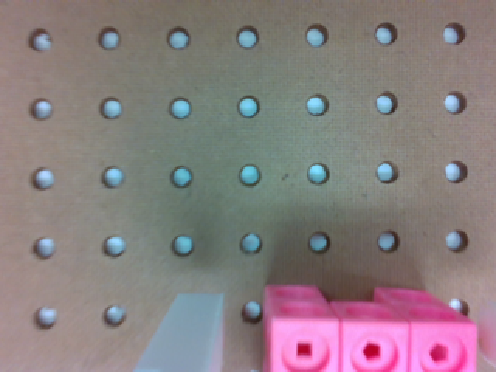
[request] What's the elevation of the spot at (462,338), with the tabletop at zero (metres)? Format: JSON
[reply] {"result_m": 0.040}
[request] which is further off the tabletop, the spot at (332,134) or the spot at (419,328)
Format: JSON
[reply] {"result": "spot at (419,328)"}
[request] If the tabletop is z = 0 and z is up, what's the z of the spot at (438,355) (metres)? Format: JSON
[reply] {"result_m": 0.034}
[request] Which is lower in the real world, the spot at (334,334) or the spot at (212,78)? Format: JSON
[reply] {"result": "spot at (212,78)"}
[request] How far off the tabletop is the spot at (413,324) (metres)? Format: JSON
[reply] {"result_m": 0.039}
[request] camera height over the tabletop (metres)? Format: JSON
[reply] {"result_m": 0.176}
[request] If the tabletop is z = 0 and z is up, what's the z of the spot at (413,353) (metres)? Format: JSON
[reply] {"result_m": 0.039}
